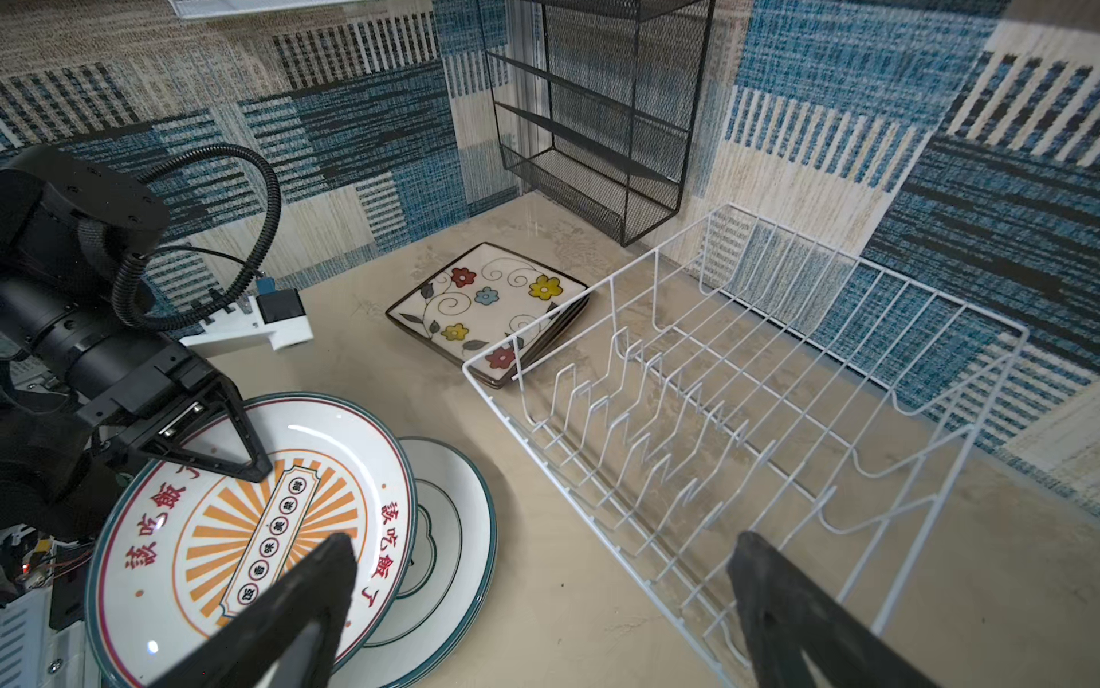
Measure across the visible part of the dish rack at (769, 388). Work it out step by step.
Physical size ~ 44.4 cm
Edge pixels: (611, 551), (927, 285)
Size in pixels = sqrt((927 - 611)**2 + (551 - 285)**2) = 413 px
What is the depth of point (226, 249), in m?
0.63
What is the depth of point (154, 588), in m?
0.27
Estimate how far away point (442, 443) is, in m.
0.41
